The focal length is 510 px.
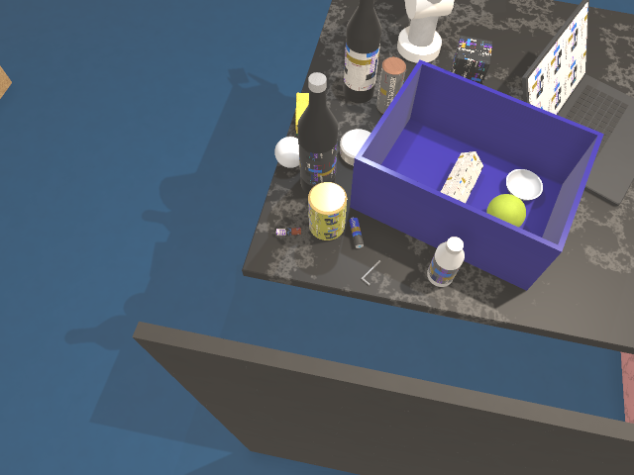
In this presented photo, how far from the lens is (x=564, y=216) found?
0.917 m

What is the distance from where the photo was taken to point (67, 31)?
254.0 centimetres

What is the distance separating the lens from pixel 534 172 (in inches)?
44.43

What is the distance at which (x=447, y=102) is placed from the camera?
3.626 feet

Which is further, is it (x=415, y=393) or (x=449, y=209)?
(x=449, y=209)

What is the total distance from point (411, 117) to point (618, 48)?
64.8 centimetres

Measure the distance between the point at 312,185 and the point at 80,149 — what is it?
4.937ft

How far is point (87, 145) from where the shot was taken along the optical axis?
7.235ft

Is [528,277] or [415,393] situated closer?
[415,393]

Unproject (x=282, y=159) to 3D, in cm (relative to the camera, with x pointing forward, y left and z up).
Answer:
(109.7, 7.1, 16.5)

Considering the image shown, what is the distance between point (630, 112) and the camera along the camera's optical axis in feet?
3.953

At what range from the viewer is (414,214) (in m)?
0.984

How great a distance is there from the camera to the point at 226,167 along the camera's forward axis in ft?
7.054

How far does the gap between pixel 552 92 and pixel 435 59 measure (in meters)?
0.317

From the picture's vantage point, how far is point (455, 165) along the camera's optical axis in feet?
3.591

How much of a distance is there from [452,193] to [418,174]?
116mm

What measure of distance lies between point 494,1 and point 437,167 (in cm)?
63.3

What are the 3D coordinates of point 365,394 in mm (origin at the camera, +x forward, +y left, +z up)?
(623, -59, -192)

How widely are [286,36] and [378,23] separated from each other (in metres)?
1.587

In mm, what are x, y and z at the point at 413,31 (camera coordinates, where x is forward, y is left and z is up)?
(1252, -240, 511)
